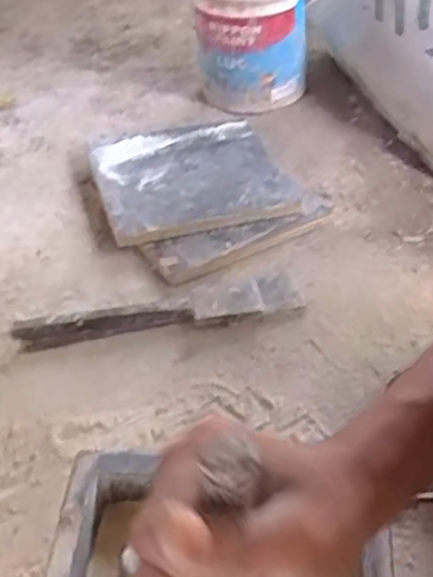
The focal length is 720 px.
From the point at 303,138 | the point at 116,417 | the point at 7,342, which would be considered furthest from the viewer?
the point at 303,138

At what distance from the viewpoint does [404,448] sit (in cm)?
30.6

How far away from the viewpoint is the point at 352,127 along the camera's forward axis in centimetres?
112.7

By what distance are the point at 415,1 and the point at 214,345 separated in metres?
0.61

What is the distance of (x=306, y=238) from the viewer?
3.054 ft

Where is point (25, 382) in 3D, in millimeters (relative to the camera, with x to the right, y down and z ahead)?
(-200, 100, 780)

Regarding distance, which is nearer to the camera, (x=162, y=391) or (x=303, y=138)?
(x=162, y=391)

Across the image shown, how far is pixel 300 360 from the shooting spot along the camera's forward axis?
2.557ft

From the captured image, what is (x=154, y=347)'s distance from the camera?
801 millimetres

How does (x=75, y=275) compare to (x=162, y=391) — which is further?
(x=75, y=275)

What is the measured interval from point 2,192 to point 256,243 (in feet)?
1.21

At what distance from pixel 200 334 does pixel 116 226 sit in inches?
7.58

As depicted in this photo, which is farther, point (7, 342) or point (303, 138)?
point (303, 138)

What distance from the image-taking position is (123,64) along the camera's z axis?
1321 millimetres

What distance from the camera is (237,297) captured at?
0.83 m

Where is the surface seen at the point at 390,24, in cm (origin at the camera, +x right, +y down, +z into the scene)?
(25.7, -38.9, 104.9)

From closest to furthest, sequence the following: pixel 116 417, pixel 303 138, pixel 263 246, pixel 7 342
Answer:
pixel 116 417
pixel 7 342
pixel 263 246
pixel 303 138

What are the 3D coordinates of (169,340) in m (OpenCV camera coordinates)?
(-0.050, 0.059, 0.807)

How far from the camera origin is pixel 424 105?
1.00 meters

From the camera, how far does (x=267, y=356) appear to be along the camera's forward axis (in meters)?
0.79

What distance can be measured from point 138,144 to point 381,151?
0.36m

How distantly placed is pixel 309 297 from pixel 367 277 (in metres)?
0.09

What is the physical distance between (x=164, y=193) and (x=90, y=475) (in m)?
0.50
